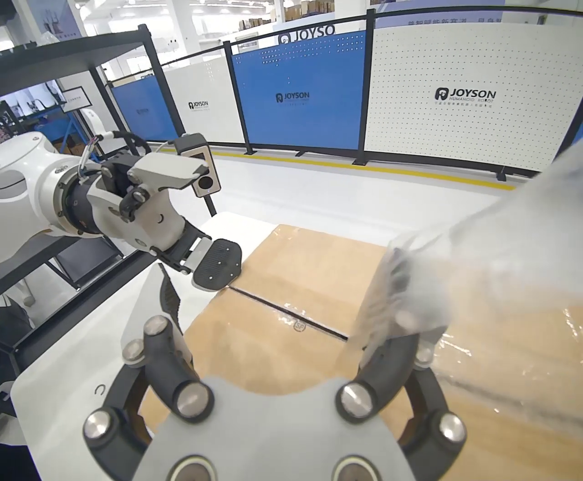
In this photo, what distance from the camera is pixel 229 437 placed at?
5.1 cm

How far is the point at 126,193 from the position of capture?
166 millimetres

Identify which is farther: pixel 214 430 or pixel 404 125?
pixel 404 125

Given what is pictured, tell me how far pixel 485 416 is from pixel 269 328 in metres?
0.148

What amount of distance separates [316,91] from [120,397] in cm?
220.2

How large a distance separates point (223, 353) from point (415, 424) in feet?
0.456

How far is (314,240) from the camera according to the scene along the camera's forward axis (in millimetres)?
255

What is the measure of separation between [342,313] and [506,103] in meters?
2.088

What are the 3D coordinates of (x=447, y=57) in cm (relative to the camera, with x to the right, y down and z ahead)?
(107.4, -121.4, 130.8)

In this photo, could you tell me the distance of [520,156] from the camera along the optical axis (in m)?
1.467

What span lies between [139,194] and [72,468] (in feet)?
1.231

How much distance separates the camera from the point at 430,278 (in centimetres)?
7.9

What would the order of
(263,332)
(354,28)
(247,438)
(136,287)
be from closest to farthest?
(247,438), (263,332), (136,287), (354,28)

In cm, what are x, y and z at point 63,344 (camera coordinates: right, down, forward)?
(-41.0, 19.0, 38.9)

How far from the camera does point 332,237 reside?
0.256 m

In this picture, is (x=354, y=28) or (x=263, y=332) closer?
(x=263, y=332)

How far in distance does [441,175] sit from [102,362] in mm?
2311

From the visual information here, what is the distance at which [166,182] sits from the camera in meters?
0.137

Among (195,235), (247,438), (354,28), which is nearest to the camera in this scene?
(247,438)

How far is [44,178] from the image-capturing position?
0.599 ft

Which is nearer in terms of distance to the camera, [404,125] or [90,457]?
[90,457]

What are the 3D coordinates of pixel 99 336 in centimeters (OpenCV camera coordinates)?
(-33.9, 17.3, 39.4)

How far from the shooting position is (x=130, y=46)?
19.24 inches
